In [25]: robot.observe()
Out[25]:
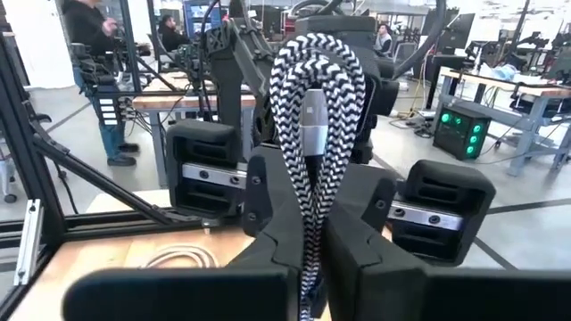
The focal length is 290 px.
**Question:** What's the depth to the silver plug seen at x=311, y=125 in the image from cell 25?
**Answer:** 86 mm

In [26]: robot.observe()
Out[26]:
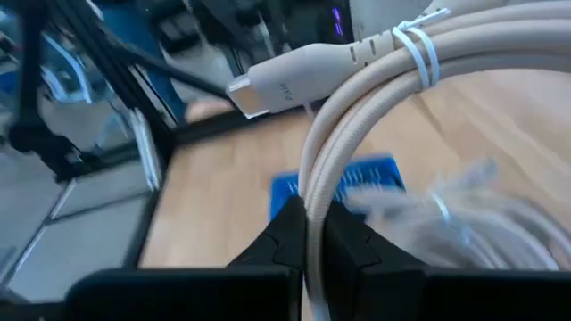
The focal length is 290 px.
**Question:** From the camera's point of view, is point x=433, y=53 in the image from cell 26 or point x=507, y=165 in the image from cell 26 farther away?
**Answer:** point x=507, y=165 in the image from cell 26

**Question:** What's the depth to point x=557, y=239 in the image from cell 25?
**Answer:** 1996 mm

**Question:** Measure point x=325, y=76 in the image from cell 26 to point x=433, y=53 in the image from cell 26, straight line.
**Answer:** 30 mm

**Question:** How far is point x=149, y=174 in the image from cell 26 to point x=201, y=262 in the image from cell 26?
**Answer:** 238 mm

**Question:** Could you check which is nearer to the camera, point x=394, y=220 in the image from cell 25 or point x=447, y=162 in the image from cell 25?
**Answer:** point x=394, y=220 in the image from cell 25

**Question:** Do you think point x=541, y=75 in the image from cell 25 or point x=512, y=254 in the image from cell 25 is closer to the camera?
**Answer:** point x=512, y=254 in the image from cell 25

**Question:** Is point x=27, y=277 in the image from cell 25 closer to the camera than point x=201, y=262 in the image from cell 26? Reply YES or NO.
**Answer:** NO

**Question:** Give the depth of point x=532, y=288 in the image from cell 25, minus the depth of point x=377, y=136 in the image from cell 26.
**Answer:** -436 mm

